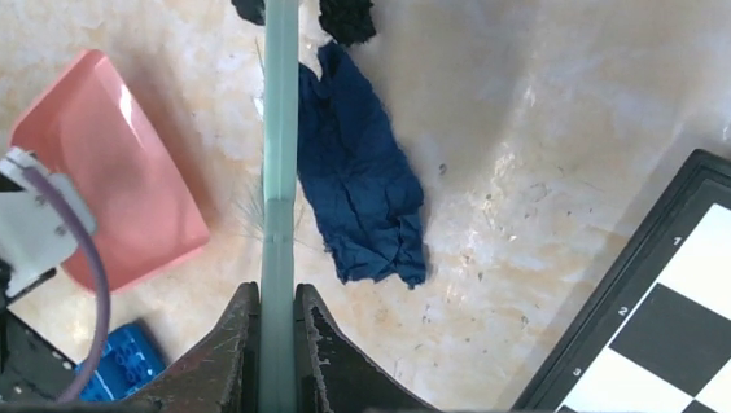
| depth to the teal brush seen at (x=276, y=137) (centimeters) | 16.2 |
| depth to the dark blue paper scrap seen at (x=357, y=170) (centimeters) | 29.3 |
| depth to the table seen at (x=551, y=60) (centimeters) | 25.1 |
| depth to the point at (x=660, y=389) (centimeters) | 24.2 |
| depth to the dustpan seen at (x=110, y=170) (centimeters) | 39.5 |
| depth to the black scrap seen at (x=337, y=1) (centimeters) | 28.0 |
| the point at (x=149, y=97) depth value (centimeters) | 36.4 |
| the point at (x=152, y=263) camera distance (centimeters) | 39.0 |
